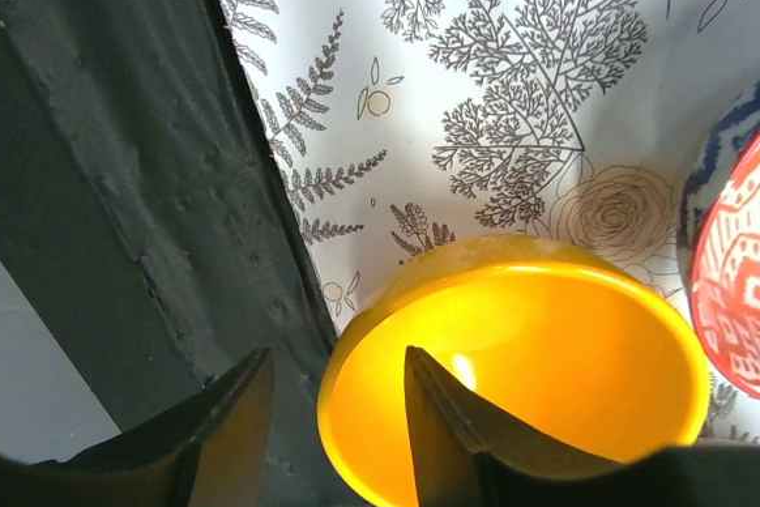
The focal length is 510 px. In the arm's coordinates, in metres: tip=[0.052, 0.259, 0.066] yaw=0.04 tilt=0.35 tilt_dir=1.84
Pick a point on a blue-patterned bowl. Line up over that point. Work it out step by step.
Blue-patterned bowl: at (731, 133)
Spot straight below the gripper: (337, 359)
Error right in the image ≈ 0.092 m
Error up in the image ≈ 0.064 m
Image right, in the arm's axes = (cos(yaw), sin(yaw)) = (cos(0.04), sin(0.04)) = (0.999, 0.040)
Image up, in the arm's axes = (-sin(yaw), cos(yaw)) = (-0.040, 0.999)
Move = error right × image right + error up × image up = 0.092 × (0.999, 0.040) + 0.064 × (-0.040, 0.999) = (0.089, 0.068) m
New position = tip + move = (0.052, 0.259) + (0.089, 0.068) = (0.141, 0.327) m
Distance to move = √(0.089² + 0.068²) = 0.112 m
Lined up to begin with (within 0.02 m)? 0.112 ≥ 0.02, so no
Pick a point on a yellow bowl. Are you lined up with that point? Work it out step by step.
Yellow bowl: at (538, 323)
Spot straight below the gripper: (337, 359)
Error right in the image ≈ 0.069 m
Error up in the image ≈ -0.012 m, ignoring height (the point only appears above the landing spot because of the viewpoint)
Image right, in the arm's axes = (cos(yaw), sin(yaw)) = (cos(0.04), sin(0.04)) = (0.999, 0.040)
Image up, in the arm's axes = (-sin(yaw), cos(yaw)) = (-0.040, 0.999)
Move = error right × image right + error up × image up = 0.069 × (0.999, 0.040) + (-0.012) × (-0.040, 0.999) = (0.069, -0.009) m
New position = tip + move = (0.052, 0.259) + (0.069, -0.009) = (0.121, 0.250) m
Distance to move = √(0.069² + (-0.009)²) = 0.070 m
Lined up (within 0.02 m)? 0.070 ≥ 0.02, so no
